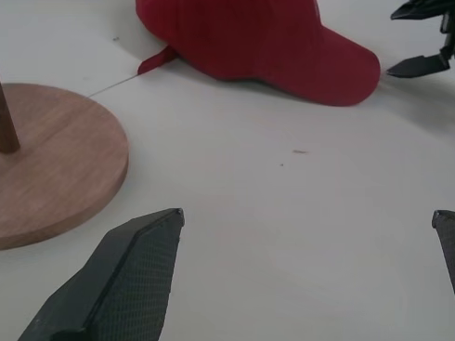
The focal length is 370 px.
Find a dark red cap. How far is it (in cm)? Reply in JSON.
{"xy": [241, 24], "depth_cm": 34.1}
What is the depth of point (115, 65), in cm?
34.2
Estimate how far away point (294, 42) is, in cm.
36.3
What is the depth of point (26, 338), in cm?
5.7
